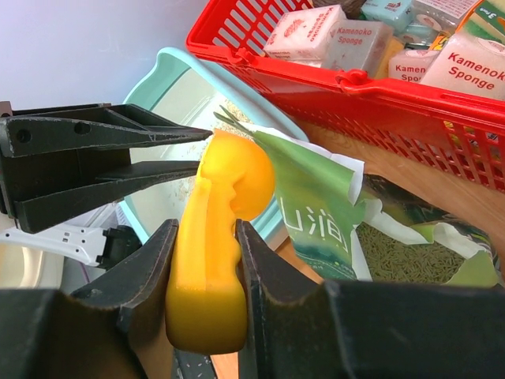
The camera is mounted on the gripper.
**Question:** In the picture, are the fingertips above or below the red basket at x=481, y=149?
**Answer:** The fingertips appear below the red basket at x=481, y=149 in the picture.

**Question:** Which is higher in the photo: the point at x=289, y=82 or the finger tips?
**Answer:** In the photo, the point at x=289, y=82 appears higher than the finger tips.

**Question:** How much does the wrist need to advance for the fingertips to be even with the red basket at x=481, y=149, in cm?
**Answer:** Close to 12.4 centimetres.

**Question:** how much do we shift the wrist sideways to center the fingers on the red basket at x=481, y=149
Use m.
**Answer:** It's 0.238 metres to the right.

